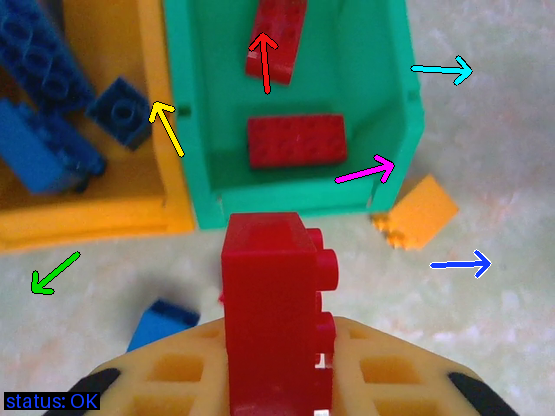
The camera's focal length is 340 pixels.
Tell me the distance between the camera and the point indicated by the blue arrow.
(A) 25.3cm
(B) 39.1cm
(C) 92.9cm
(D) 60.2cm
(A)
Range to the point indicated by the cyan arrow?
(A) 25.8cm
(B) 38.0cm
(A)
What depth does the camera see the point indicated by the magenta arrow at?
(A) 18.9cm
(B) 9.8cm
(A)
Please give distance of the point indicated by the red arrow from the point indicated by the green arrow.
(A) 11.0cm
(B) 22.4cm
(B)
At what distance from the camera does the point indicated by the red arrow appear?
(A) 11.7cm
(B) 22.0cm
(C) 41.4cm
(B)
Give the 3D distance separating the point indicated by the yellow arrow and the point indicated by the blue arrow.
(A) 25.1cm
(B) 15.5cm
(A)
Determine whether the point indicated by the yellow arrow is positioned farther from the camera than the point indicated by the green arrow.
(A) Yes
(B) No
(B)
